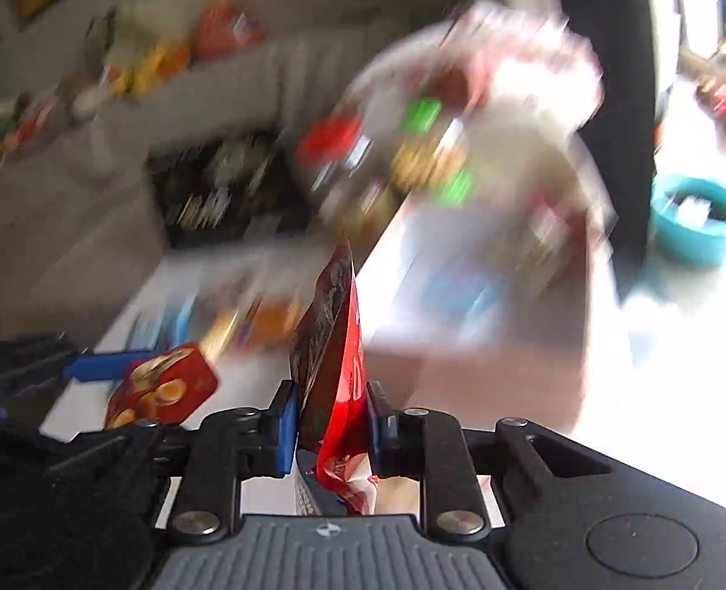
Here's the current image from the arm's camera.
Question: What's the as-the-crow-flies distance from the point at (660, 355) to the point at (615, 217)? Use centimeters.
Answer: About 39.7 cm, straight-line.

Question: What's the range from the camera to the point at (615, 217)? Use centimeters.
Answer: It's roughly 109.4 cm from the lens.

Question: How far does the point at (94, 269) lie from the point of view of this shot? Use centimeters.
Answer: Looks like 89.6 cm.

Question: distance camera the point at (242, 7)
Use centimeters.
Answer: It's 112.0 cm away.

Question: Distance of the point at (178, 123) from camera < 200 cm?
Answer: Yes

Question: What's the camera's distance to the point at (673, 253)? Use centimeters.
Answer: I'd say 115.1 cm.

